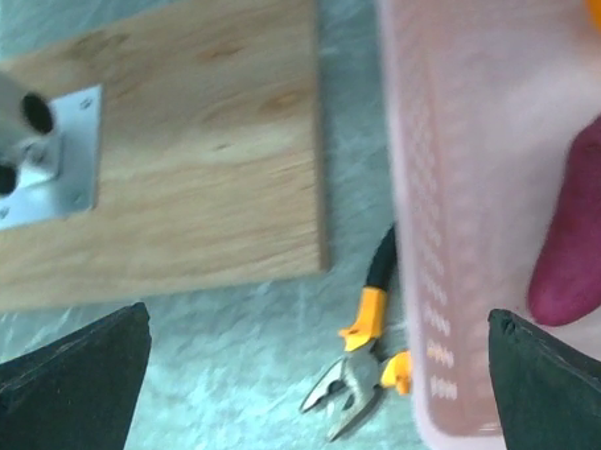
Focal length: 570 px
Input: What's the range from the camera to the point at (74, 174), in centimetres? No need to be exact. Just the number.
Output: 43
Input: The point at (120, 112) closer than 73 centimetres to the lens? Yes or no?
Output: Yes.
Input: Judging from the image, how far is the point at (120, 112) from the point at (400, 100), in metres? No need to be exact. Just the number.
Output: 0.25
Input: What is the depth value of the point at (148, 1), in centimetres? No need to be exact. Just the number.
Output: 47
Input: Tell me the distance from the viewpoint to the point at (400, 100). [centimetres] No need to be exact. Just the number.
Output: 25
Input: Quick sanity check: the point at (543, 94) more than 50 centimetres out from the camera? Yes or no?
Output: No.
